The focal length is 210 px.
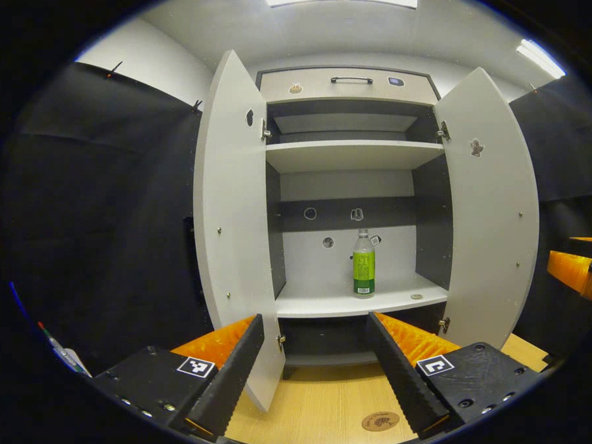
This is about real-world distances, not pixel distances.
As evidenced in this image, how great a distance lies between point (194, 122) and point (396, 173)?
1059mm

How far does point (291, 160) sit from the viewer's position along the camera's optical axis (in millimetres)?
551

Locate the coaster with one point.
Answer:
[380,420]

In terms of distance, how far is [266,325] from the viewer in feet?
1.25

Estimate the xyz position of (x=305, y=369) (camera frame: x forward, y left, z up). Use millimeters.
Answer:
(564, -14, -579)

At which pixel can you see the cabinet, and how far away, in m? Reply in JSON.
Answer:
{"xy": [348, 90], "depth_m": 0.431}

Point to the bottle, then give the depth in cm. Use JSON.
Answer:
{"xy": [364, 268], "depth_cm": 52.4}

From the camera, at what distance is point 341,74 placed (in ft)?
1.42

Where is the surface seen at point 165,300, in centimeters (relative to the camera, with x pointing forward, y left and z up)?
(76.5, 60.8, -39.5)

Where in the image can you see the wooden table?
(322, 405)

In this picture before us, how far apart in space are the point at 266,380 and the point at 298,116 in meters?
0.75

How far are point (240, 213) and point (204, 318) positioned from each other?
996mm

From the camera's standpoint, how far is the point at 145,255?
70.6 cm

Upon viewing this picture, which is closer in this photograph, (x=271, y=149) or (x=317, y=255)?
(x=271, y=149)

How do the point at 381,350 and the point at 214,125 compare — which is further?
the point at 214,125

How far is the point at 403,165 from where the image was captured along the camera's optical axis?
23.92 inches

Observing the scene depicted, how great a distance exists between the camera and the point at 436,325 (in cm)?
45.3

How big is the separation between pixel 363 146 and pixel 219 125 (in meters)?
0.33

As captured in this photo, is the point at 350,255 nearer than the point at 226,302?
No

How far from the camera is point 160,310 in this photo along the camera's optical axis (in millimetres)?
722

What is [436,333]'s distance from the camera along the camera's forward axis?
0.44 m
